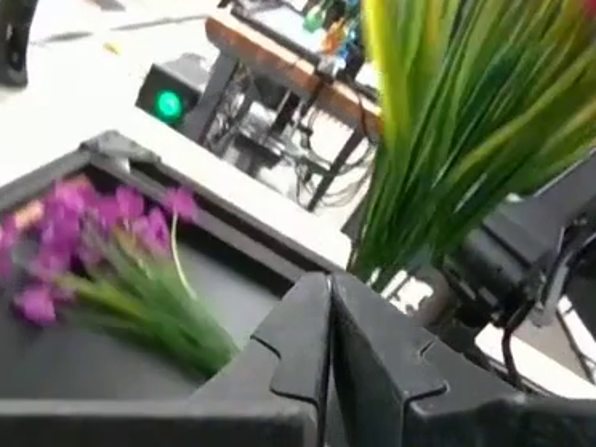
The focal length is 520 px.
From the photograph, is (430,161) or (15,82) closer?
(430,161)

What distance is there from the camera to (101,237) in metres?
0.370

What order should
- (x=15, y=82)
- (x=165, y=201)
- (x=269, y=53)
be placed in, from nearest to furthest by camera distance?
(x=165, y=201) → (x=269, y=53) → (x=15, y=82)

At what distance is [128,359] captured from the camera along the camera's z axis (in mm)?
329

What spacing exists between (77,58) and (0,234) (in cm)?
279.8

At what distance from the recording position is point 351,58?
60.17 inches

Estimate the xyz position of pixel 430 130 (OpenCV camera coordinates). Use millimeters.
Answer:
(32, -23, 126)

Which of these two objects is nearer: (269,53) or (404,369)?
(404,369)

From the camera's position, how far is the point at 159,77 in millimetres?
1897

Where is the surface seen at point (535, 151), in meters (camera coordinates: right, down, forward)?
(0.056, -0.017, 0.123)

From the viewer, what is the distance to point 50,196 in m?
0.365

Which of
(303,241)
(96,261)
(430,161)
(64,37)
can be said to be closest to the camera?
(430,161)

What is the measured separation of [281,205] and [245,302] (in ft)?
0.621

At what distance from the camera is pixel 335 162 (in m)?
2.613

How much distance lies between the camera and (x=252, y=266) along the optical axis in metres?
0.482

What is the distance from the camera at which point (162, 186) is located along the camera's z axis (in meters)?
0.512

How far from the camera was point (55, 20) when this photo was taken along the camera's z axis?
9.926 feet

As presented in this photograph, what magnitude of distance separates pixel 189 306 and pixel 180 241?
10.4cm

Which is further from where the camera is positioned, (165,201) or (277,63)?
(277,63)

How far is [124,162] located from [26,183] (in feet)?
0.346

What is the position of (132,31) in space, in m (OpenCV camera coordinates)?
(-1.163, -1.347, 3.554)

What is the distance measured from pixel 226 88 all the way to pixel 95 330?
130.8cm
